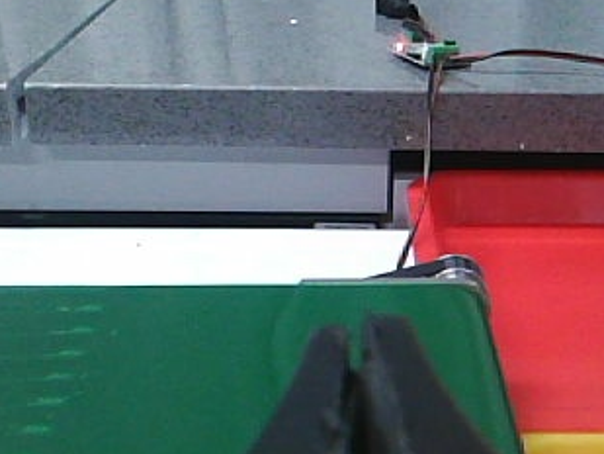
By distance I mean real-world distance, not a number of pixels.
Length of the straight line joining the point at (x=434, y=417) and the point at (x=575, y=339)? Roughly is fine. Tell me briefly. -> Estimated: 42 cm.
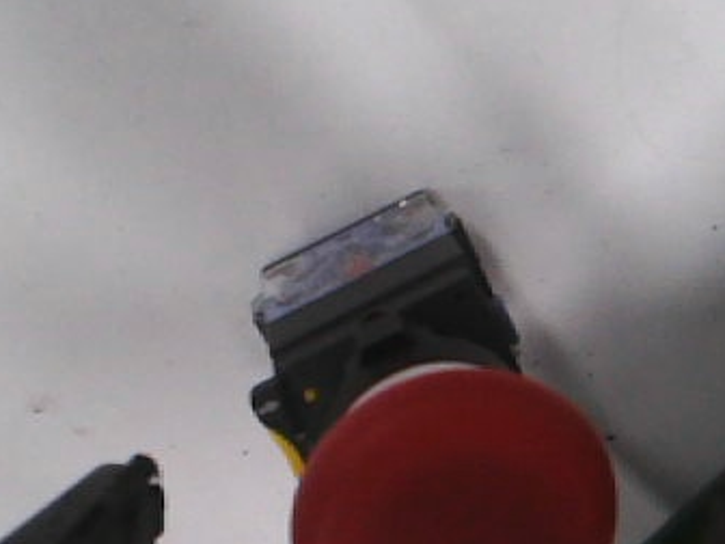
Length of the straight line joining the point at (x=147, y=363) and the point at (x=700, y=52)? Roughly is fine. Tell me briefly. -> Estimated: 11 cm.
